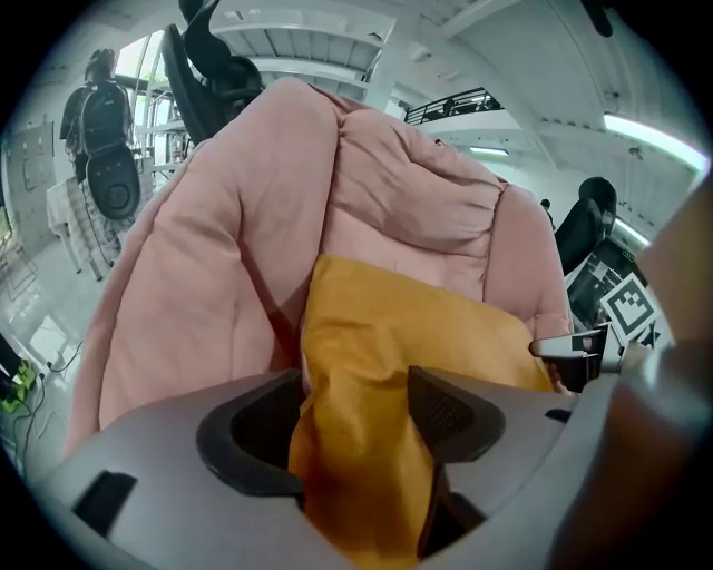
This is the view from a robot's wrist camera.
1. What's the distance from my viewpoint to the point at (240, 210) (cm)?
12.2 cm.
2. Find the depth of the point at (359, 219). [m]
0.245 m.
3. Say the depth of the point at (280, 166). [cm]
14.1 cm.
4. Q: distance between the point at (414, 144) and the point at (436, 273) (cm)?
22.7 cm.
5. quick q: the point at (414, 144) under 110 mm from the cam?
Nope.
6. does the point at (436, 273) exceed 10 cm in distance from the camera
Yep.
